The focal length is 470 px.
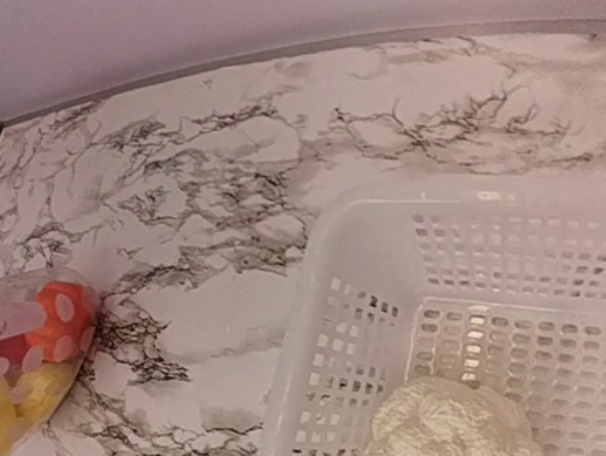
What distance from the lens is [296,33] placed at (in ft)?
1.509

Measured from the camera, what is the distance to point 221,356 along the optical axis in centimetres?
37.1

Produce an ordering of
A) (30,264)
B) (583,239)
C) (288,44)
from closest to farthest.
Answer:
(583,239), (288,44), (30,264)

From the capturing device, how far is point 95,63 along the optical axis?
1.838 feet

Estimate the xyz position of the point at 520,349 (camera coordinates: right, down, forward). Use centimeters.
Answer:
(14.2, 7.6, 27.9)

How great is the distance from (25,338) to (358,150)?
1.050ft

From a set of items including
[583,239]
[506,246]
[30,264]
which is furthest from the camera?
[30,264]

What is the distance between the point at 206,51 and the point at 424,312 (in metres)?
0.378

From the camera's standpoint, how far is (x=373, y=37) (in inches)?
16.65

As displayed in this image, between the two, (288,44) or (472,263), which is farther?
(288,44)

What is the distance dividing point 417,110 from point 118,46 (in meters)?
0.368

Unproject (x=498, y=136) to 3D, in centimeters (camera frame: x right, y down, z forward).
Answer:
(15.0, -7.0, 33.8)

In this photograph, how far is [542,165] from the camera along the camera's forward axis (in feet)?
1.036

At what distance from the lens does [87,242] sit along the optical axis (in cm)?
49.2

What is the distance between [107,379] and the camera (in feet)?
1.356

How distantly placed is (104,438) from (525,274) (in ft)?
1.266

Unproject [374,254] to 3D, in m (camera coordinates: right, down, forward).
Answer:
(0.042, 0.015, 0.271)

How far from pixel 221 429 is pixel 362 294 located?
17.1cm

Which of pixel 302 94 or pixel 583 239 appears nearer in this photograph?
pixel 583 239

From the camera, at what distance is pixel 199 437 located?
35.3 cm

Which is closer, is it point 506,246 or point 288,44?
point 506,246

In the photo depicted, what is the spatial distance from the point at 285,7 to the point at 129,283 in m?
0.311

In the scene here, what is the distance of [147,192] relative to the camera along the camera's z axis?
0.475 m
